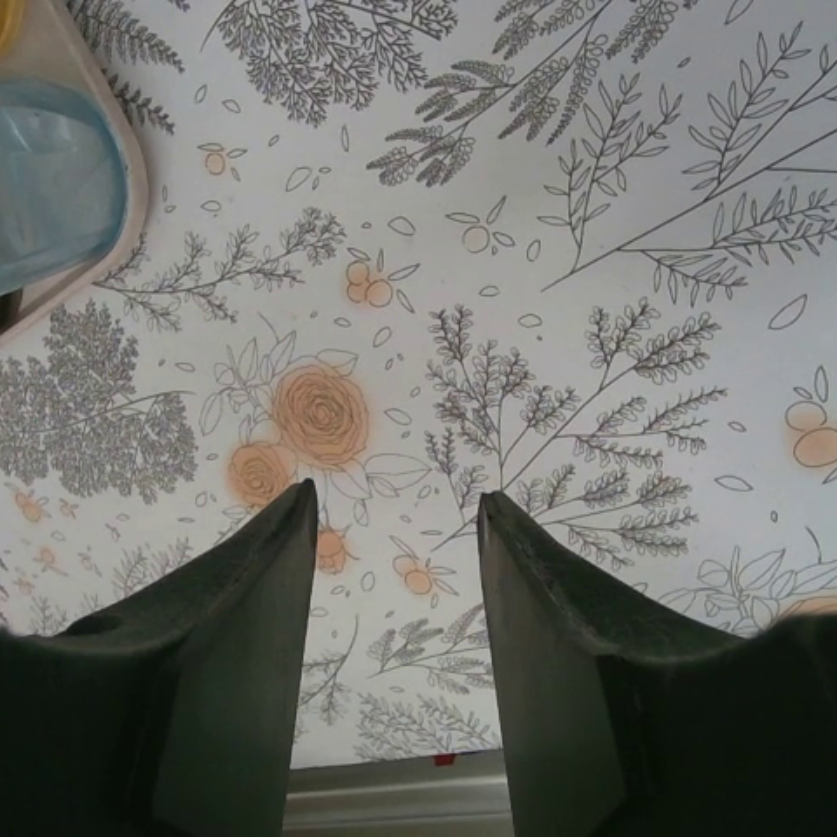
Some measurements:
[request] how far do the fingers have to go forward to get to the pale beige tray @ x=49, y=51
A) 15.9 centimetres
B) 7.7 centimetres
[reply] A
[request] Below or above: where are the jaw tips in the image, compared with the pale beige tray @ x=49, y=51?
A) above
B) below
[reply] B
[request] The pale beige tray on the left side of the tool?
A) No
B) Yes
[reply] B
